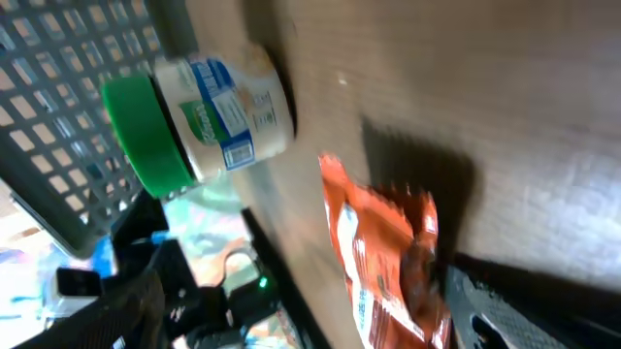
The approach-axis offset between the TCP and the jar is 0.077m.
The planar move that aligns the end effector with the jar is 0.052m left and 0.034m up.
Lining the jaws up with the packet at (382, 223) requires a translation of 0.021m right and 0.022m up.
